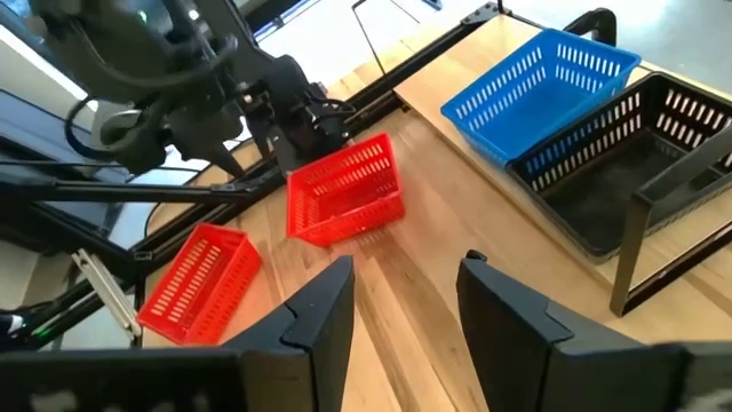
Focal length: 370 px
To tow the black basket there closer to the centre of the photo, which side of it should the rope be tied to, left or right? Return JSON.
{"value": "left"}
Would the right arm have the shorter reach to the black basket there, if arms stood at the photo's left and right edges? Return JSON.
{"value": "yes"}
